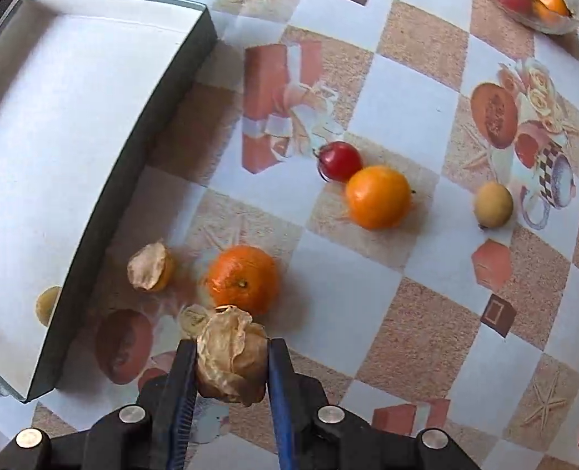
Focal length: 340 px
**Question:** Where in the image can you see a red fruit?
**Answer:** (340,161)

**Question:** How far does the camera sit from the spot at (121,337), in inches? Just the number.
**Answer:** 8

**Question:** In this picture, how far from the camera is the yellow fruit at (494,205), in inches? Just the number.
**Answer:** 7

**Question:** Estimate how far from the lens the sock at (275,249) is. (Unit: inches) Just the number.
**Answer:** Not visible

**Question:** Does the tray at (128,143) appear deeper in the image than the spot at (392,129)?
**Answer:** No

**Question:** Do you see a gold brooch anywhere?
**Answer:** No

